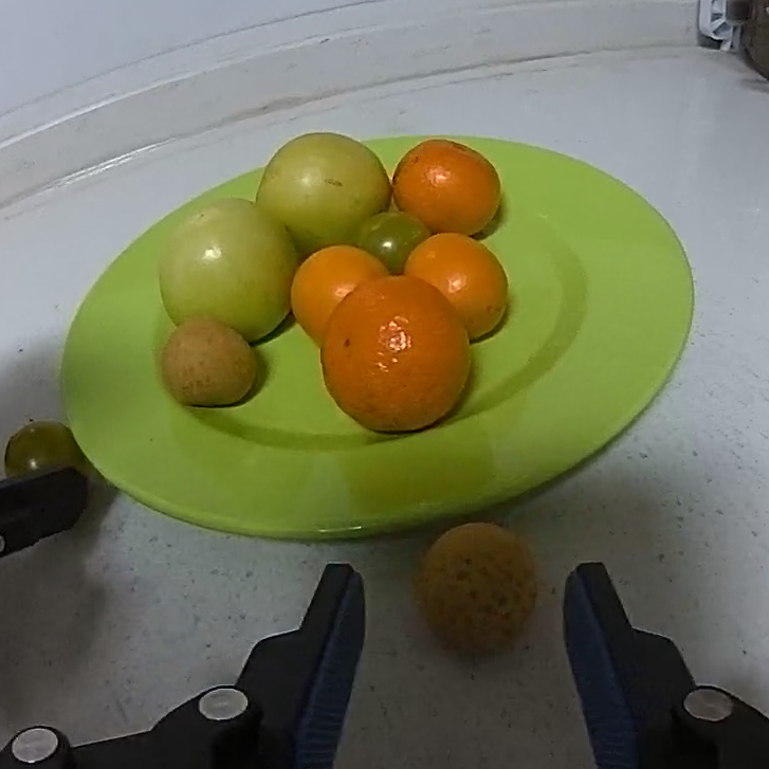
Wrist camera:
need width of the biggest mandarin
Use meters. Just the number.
0.039
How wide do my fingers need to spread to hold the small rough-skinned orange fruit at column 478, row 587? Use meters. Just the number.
0.026
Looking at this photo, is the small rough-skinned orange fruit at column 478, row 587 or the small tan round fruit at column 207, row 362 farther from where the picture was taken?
small tan round fruit
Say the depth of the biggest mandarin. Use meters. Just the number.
0.157
